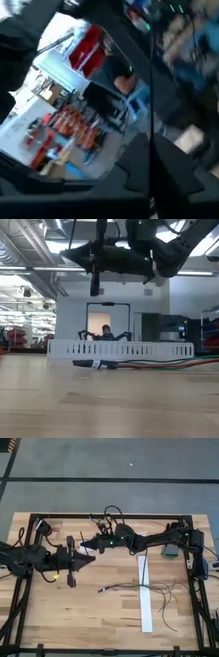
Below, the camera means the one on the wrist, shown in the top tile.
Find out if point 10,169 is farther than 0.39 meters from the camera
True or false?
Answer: True.
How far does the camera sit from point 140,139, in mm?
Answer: 92 millimeters.
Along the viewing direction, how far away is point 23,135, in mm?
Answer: 3700 millimeters.
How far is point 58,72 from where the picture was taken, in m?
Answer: 3.649 meters.
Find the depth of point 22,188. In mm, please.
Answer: 540 millimeters.
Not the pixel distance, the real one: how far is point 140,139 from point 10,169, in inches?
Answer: 20.2 inches.
